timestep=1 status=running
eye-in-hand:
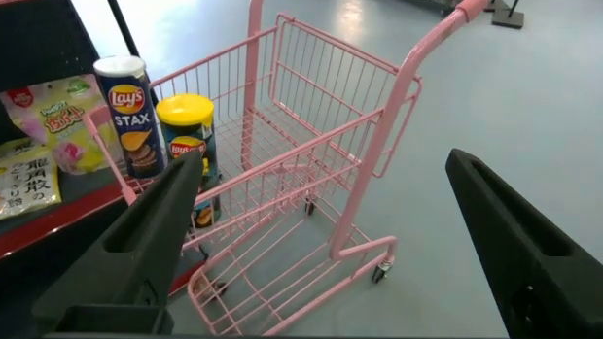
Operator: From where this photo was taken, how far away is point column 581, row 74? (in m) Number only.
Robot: 2.07
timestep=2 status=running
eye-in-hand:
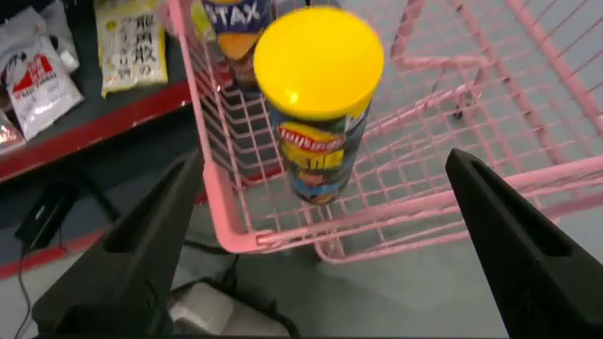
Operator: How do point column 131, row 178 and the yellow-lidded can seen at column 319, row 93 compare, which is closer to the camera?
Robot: yellow-lidded can seen at column 319, row 93
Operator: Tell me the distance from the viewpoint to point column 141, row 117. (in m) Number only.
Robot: 0.61
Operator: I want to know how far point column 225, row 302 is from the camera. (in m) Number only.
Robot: 0.72
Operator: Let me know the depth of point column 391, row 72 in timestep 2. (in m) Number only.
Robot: 1.03
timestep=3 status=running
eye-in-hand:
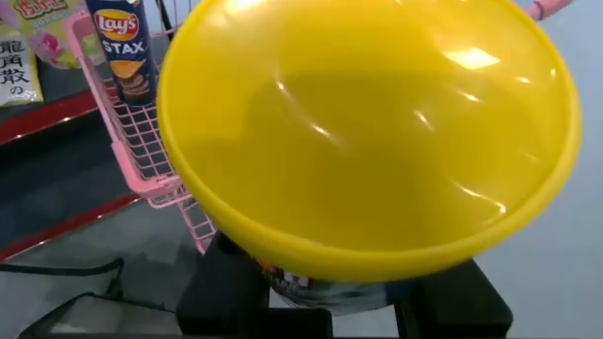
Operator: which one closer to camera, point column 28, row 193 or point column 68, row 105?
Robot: point column 68, row 105
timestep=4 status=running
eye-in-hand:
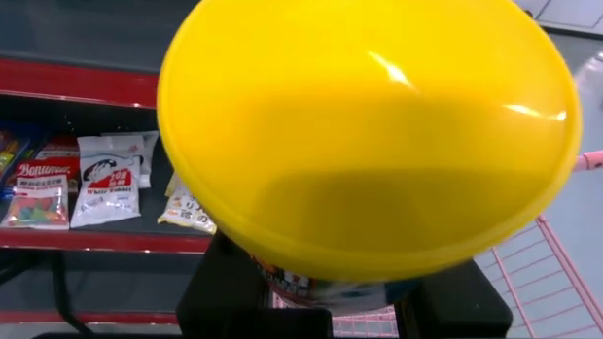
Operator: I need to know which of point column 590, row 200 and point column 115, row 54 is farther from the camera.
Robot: point column 590, row 200
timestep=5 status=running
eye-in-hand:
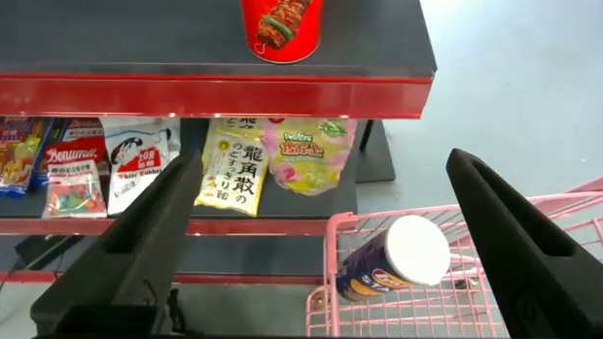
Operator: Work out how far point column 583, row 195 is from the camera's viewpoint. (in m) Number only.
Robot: 0.44
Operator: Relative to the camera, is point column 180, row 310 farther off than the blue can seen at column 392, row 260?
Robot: yes
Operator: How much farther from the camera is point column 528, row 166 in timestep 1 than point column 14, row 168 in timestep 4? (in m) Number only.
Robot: 0.78
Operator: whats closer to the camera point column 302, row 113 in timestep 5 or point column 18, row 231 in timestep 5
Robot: point column 302, row 113 in timestep 5
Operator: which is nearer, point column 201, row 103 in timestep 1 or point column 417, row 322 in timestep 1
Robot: point column 201, row 103 in timestep 1
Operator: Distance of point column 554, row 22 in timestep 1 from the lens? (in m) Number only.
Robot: 2.66
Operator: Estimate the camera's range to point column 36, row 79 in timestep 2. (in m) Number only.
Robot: 0.60
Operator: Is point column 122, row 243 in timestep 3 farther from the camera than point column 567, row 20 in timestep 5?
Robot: no
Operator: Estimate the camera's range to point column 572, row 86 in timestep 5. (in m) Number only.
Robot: 1.48
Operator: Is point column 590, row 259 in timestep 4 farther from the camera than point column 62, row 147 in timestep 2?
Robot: yes
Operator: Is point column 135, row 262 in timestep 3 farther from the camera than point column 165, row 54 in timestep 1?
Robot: no
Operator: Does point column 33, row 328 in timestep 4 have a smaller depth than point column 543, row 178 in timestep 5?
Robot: yes
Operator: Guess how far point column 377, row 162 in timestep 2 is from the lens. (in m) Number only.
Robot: 0.96
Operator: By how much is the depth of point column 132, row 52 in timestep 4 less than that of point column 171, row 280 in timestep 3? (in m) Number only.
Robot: 0.61
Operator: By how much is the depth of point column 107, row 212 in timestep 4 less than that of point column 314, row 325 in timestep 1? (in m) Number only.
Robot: 0.29
